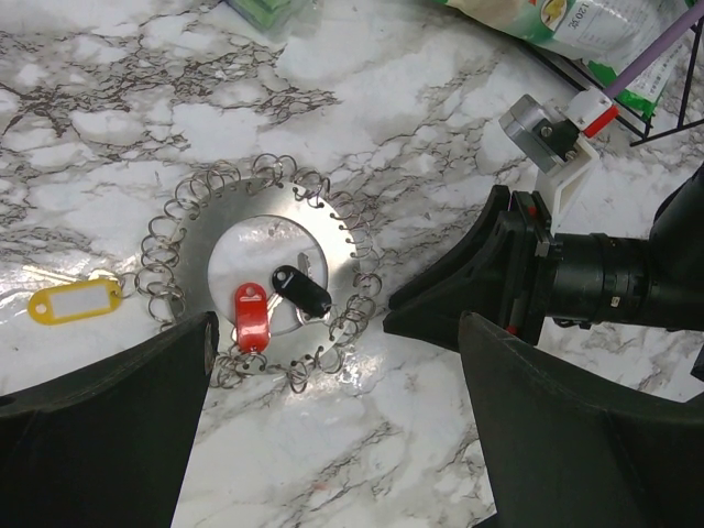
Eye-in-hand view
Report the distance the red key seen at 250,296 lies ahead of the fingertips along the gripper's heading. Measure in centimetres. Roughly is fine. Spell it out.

Ten centimetres.

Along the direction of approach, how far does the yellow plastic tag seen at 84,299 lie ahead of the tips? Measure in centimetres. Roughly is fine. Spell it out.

Seven centimetres.

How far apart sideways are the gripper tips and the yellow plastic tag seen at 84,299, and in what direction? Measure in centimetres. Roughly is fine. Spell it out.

Left: sixteen centimetres.

